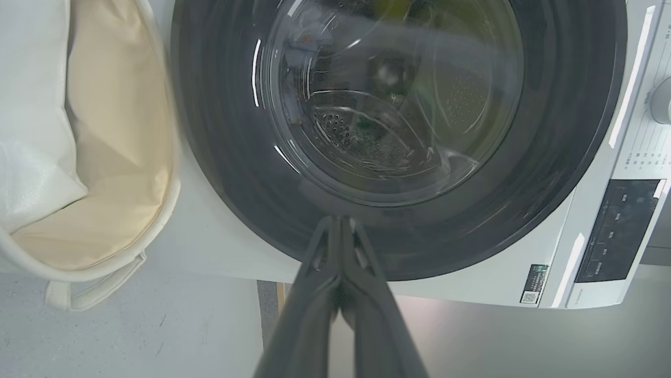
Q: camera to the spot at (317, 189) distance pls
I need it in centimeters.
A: 43.2 centimeters
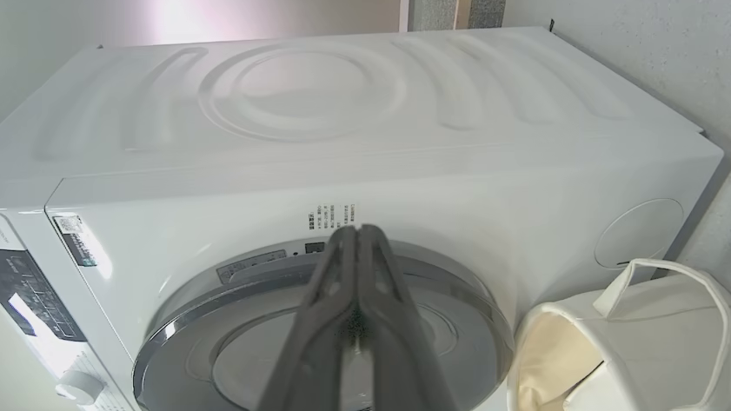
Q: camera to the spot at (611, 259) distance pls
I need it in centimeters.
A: 54.0 centimeters
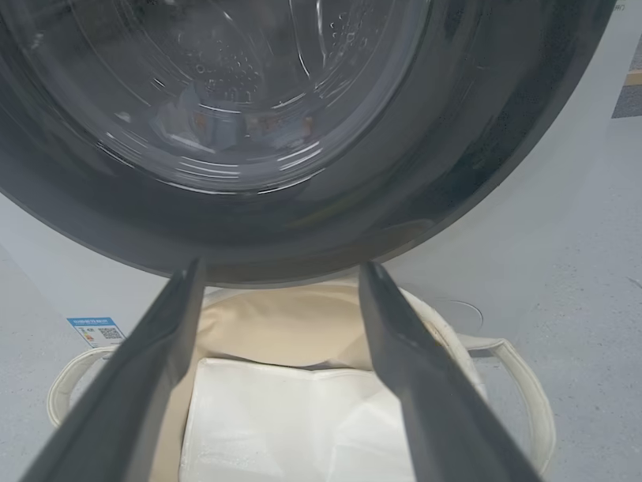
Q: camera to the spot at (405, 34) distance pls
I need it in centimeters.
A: 27.2 centimeters
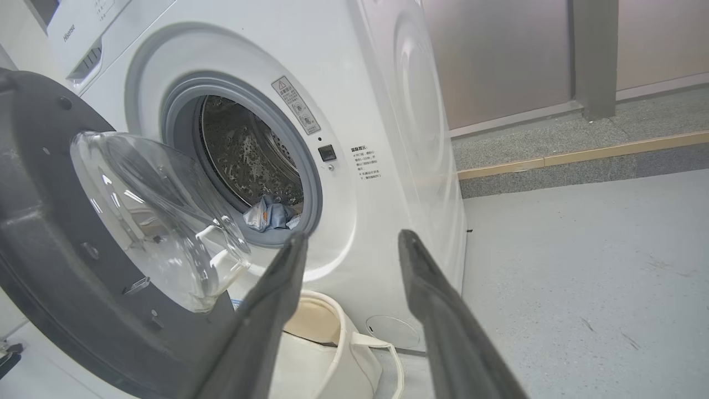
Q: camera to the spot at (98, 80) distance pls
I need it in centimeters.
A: 48.3 centimeters
